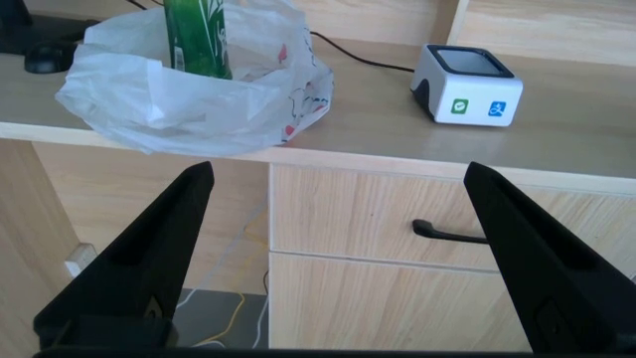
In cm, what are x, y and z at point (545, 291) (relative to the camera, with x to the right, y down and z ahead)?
(5.8, 2.7, 8.1)

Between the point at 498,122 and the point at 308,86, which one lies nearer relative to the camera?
the point at 308,86

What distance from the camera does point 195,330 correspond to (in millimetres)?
1077

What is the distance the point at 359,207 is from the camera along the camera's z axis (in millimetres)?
362

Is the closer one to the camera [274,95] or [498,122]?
[274,95]

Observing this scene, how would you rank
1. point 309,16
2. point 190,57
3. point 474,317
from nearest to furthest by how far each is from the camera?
point 190,57 < point 474,317 < point 309,16

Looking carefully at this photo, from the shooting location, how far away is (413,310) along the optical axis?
1.569ft

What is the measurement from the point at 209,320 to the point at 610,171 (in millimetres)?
1127

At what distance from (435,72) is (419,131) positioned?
85mm

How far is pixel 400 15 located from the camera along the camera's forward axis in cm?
67.7

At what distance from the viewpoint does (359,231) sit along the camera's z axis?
38.6cm

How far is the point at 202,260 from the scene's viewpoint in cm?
109.5

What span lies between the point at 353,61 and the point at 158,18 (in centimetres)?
28.2

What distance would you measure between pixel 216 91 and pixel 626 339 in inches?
7.90

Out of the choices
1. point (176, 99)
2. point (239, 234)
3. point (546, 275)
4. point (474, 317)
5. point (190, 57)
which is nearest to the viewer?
point (546, 275)

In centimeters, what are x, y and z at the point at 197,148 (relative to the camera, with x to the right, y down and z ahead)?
(-10.0, -3.1, 27.3)

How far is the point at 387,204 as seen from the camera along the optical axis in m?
0.356

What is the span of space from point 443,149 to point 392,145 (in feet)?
0.178

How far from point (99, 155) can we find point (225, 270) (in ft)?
1.720

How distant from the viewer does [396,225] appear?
374mm

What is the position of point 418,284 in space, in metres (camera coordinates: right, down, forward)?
(0.141, 0.136, 0.441)

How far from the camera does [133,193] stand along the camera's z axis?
3.125 ft

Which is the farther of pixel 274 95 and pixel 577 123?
pixel 577 123
